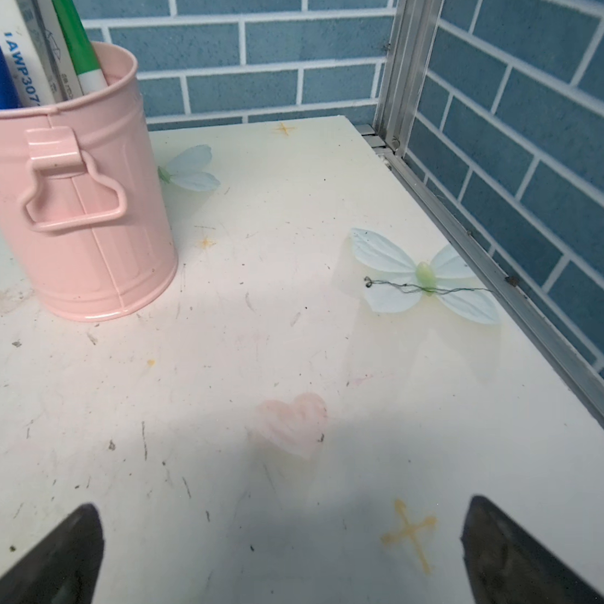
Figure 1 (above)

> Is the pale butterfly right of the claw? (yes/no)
Yes
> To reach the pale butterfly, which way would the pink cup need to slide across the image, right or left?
Right
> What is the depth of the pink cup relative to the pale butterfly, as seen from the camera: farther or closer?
Closer
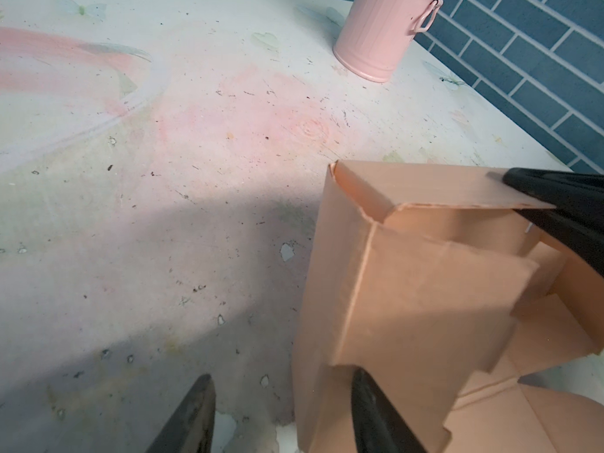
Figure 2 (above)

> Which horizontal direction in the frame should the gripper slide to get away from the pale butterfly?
Right
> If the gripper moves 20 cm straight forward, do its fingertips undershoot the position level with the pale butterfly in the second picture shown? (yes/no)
Yes
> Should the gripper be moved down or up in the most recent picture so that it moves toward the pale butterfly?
Up
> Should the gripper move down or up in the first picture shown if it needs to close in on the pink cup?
Up
